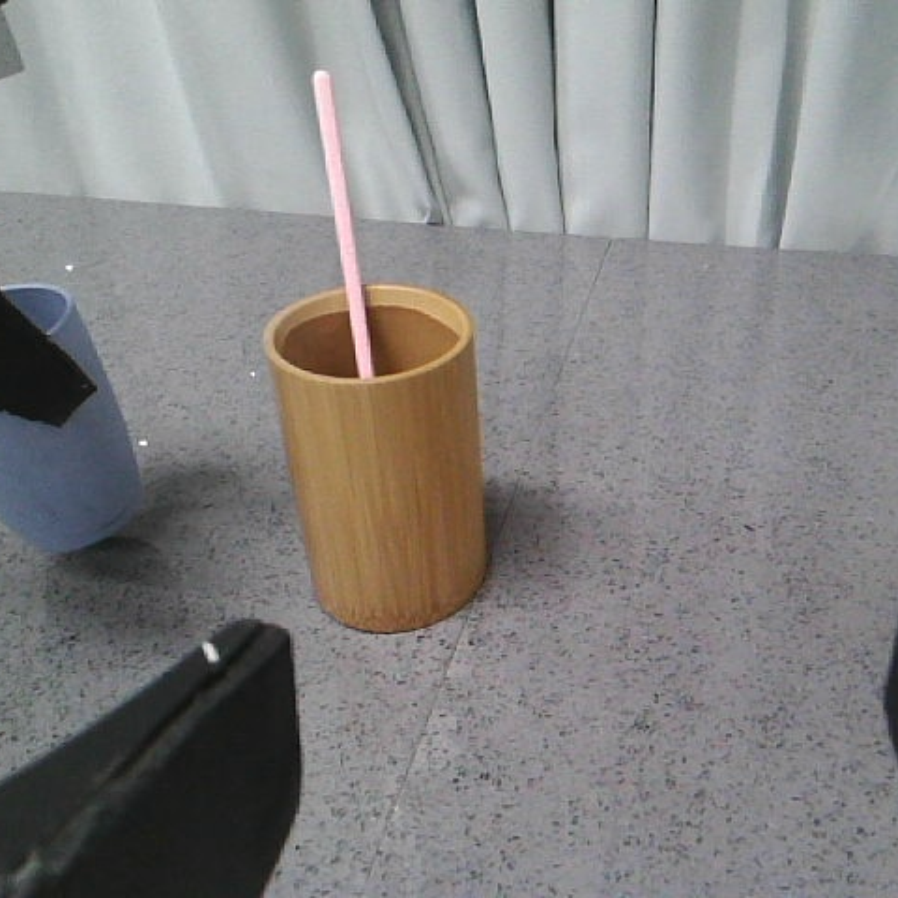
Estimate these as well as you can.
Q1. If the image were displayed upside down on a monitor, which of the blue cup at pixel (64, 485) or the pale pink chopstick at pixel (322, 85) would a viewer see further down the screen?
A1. the pale pink chopstick

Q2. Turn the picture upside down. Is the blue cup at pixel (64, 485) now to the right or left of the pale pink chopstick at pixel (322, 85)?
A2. right

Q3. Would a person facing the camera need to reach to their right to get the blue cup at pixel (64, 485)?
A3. yes

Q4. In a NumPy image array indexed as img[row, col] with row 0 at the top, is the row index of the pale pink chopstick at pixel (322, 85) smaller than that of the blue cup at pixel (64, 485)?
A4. yes

